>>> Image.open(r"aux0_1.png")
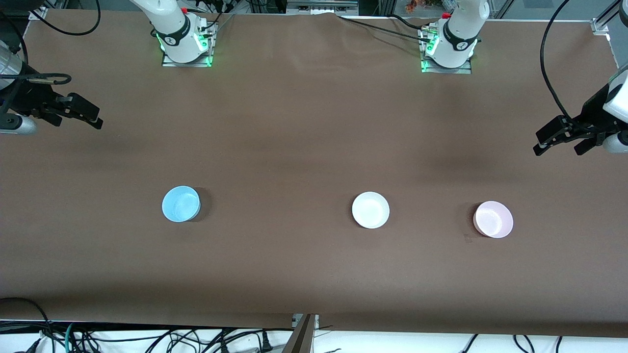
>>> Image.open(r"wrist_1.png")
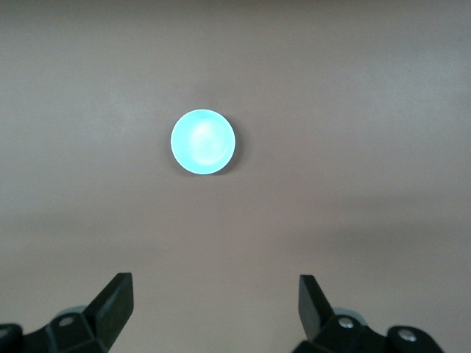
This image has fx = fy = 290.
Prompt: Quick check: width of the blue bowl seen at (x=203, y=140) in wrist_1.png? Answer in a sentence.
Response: I'd estimate 12 cm.

